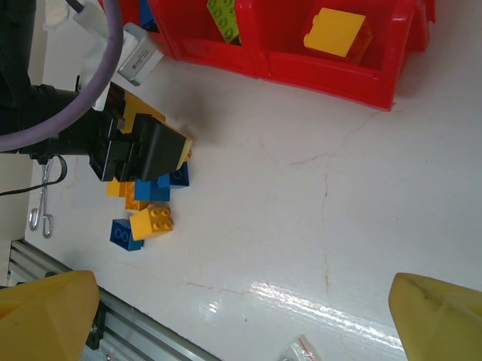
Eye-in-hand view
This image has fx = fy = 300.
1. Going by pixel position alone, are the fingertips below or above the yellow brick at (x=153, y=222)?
below
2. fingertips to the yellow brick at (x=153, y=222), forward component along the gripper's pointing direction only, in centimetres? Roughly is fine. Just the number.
22
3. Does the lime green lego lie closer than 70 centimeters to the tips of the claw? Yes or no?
yes
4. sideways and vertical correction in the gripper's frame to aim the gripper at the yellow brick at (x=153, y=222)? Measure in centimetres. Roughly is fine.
11 to the left, then 13 down
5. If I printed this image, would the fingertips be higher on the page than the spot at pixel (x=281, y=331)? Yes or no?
yes
